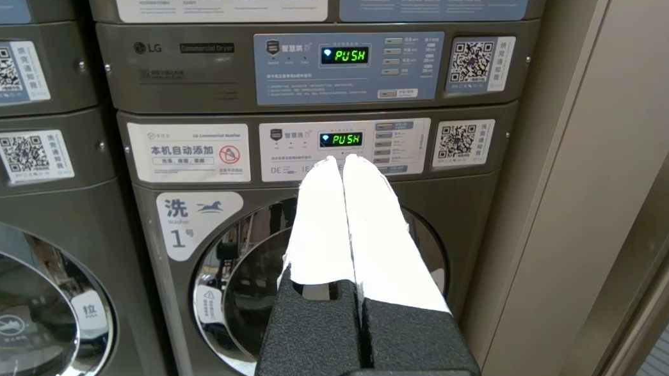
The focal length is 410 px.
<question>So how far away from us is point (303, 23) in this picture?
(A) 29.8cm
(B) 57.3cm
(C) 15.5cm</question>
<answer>B</answer>
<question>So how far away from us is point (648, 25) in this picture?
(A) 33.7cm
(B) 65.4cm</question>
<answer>B</answer>
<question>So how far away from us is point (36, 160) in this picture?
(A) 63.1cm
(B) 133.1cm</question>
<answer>A</answer>
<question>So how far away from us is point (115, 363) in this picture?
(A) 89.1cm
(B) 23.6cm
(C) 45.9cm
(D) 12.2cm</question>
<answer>A</answer>
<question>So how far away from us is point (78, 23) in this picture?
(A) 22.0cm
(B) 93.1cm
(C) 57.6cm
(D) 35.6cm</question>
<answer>C</answer>
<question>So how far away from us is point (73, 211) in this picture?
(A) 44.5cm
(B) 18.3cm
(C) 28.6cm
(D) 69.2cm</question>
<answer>D</answer>
